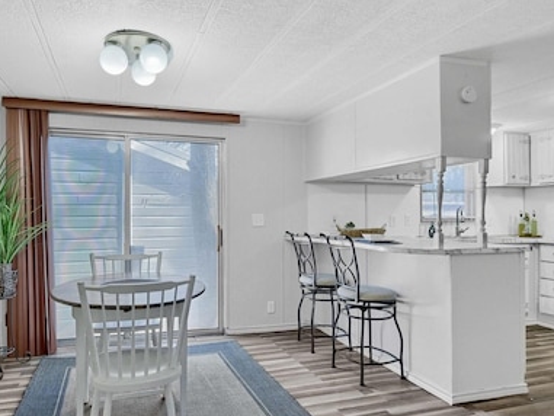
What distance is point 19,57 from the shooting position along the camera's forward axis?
276cm

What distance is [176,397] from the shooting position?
2870 millimetres

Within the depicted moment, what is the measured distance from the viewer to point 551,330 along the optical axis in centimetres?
499

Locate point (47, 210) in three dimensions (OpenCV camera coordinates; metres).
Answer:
(-2.10, 0.02, 3.73)

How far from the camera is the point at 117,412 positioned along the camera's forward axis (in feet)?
8.52

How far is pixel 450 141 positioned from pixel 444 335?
1.28 metres

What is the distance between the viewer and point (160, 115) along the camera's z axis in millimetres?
4149

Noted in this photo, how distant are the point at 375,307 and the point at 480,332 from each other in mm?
673

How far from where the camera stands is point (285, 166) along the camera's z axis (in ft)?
15.9

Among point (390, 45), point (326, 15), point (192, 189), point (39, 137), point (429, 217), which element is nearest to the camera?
point (326, 15)

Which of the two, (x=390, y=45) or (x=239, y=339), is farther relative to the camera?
(x=239, y=339)

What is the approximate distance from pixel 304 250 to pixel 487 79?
7.52ft

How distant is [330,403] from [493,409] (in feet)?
3.33

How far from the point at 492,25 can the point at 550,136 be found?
141 inches

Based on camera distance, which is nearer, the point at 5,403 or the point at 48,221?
the point at 5,403

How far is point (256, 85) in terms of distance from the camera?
11.7 feet

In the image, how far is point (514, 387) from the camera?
3149 mm

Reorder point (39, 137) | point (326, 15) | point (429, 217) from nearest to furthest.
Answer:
point (326, 15) → point (39, 137) → point (429, 217)

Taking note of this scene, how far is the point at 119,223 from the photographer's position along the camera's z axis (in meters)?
4.16

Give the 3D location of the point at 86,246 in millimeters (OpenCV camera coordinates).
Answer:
(-1866, 376, 4039)

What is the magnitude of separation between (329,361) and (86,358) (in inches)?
81.7

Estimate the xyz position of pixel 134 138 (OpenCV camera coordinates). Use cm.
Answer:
(-144, -69, 423)

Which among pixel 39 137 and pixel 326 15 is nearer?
pixel 326 15
